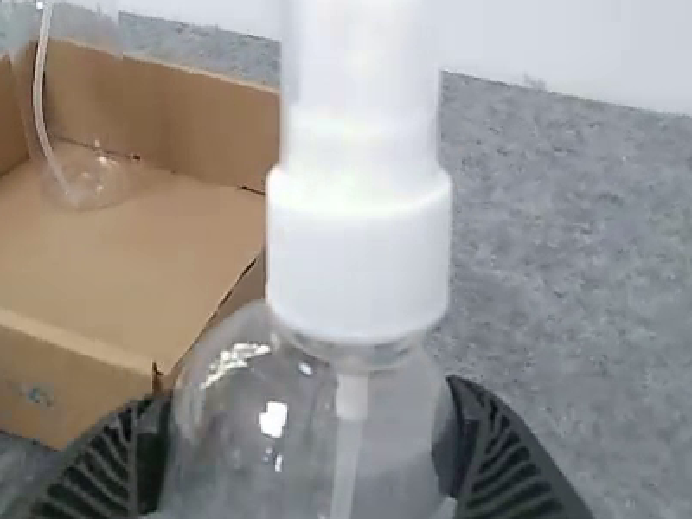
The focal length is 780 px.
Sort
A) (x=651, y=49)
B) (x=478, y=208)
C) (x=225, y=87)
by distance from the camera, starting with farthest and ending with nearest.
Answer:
(x=651, y=49), (x=478, y=208), (x=225, y=87)

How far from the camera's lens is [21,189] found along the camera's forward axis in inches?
13.51

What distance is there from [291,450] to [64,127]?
0.812 ft

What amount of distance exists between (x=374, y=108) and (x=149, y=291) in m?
0.23

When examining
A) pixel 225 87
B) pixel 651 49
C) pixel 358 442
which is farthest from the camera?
pixel 651 49

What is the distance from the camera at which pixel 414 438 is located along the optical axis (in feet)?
0.36

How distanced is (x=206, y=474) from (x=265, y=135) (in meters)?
0.23

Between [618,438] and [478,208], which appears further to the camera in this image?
[478,208]

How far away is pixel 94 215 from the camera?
13.09 inches

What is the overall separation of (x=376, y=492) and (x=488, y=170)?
0.965 ft

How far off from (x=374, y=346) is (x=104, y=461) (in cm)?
3.9

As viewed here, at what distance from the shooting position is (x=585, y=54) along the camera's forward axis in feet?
1.44

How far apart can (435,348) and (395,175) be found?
0.675ft

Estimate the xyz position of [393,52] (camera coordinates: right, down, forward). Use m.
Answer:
(0.005, -0.023, 0.085)

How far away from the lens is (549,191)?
14.76 inches

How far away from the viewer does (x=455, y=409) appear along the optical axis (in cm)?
12.2

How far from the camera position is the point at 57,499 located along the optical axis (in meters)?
0.09

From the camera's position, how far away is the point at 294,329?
0.10 metres

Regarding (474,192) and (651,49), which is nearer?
(474,192)

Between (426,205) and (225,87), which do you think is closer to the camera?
(426,205)

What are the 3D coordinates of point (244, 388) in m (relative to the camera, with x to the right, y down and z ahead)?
(-0.014, 0.018, 0.109)

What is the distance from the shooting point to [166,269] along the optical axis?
1.016 feet

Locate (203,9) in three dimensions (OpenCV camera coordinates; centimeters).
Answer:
(-9.0, -15.7, 48.6)
